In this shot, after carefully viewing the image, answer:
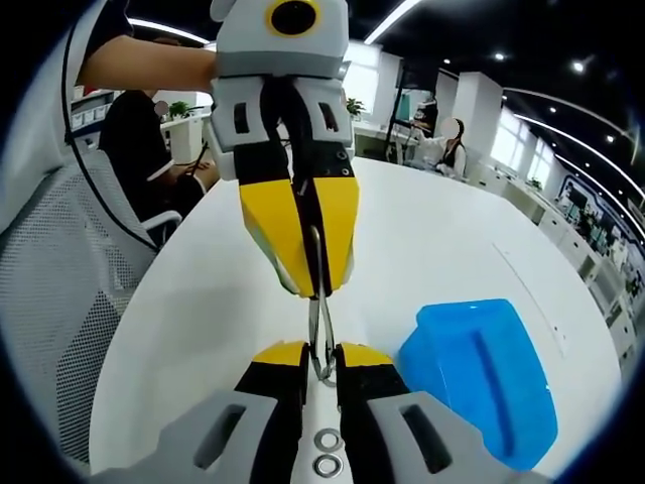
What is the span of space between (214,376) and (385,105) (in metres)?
4.488

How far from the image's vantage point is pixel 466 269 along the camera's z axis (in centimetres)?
26.6

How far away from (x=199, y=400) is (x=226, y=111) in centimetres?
18.2

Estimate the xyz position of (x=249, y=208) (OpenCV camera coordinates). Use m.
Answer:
(-0.027, -0.014, 0.074)

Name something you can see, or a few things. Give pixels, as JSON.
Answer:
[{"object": "thin metal tweezers", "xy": [313, 321]}]

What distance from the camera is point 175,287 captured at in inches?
6.93

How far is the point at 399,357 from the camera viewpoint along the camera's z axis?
157 millimetres

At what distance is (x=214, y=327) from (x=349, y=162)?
0.162 meters

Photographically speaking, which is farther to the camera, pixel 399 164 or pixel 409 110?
pixel 399 164

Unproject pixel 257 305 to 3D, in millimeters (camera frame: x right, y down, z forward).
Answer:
(-60, 52, 182)

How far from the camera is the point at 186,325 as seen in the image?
149 mm

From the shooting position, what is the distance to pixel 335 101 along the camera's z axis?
10.4 centimetres

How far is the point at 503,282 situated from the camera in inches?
9.96

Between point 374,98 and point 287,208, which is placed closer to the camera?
point 287,208

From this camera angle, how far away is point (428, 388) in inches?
4.19

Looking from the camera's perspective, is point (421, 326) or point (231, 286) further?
point (231, 286)

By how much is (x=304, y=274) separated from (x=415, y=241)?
0.884ft

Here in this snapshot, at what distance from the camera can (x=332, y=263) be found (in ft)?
0.270
